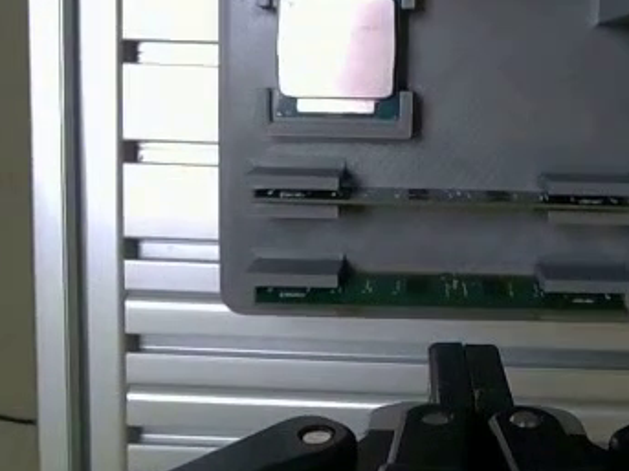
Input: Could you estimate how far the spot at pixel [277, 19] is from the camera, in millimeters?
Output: 261 mm
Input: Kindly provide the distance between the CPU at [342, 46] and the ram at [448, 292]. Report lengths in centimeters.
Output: 10.0 cm
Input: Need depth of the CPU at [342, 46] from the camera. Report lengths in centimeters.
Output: 25.8 cm
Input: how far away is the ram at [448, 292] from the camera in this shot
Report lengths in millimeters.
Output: 271 mm
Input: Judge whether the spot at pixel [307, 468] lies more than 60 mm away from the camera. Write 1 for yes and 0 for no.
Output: 1
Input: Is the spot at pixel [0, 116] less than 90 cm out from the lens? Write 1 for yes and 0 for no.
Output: 0
